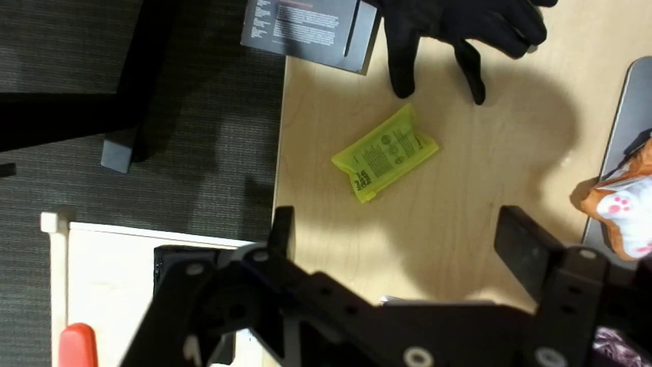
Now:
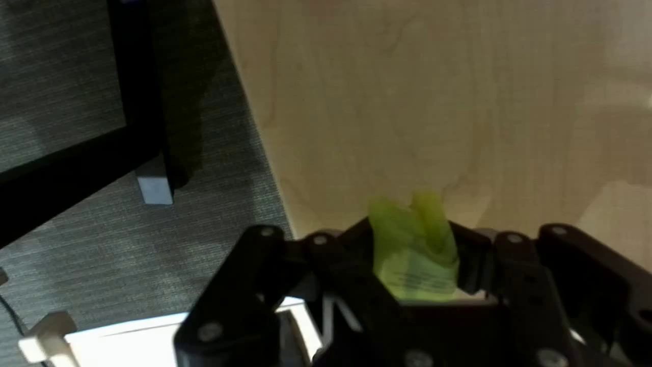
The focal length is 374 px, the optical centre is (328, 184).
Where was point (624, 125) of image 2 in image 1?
[445, 187]
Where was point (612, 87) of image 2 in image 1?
[443, 168]
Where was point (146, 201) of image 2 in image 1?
[102, 163]
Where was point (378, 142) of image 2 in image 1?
[335, 156]
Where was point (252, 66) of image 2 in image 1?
[290, 98]
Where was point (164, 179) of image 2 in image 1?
[128, 150]
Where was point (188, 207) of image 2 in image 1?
[136, 182]
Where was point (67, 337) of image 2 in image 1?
[71, 224]
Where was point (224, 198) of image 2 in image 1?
[173, 185]
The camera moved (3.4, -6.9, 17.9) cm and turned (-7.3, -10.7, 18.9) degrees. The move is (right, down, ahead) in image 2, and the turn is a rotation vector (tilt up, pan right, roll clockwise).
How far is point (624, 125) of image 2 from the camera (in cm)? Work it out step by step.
In image 1: (445, 187)
Lens distortion: small
Without the rotation = (445, 187) rotated by (7.3, 10.7, -18.9) degrees = (514, 84)
Disparity in x = 514 - 624 = -110 px
Pixels from centre = 514 - 328 = 186 px
Depth = (focal length * move right - pixels from centre * move ahead) / disparity = (374 * 3.4 - 186 * 17.9) / (-110) = (1271.6 - 3329.4) / (-110) = -2057.8 / (-110) = 18.7 cm
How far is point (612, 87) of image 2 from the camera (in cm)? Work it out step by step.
In image 1: (443, 168)
Lens distortion: small
Without the rotation = (443, 168) rotated by (7.3, 10.7, -18.9) degrees = (506, 65)
Disparity in x = 506 - 612 = -106 px
Pixels from centre = 506 - 328 = 178 px
Depth = (focal length * move right - pixels from centre * move ahead) / disparity = (374 * 3.4 - 178 * 17.9) / (-106) = (1271.6 - 3186.2) / (-106) = -1914.6 / (-106) = 18.1 cm
